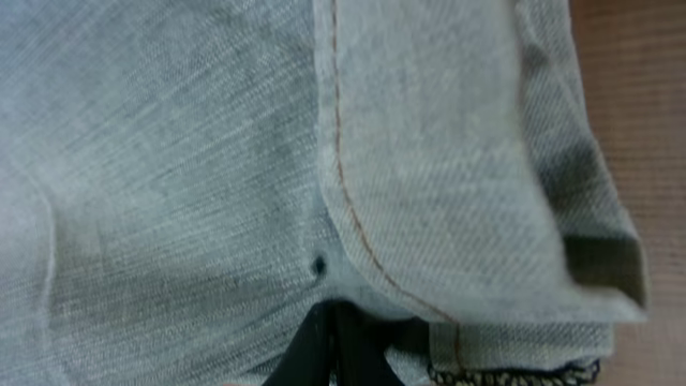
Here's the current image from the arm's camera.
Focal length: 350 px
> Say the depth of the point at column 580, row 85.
I'd say 6.5cm.
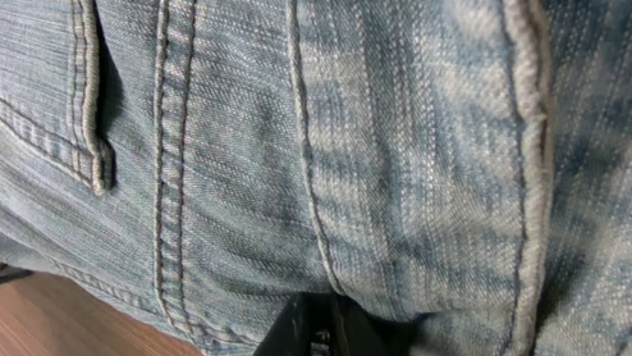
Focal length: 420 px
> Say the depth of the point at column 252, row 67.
I'd say 8.8cm.
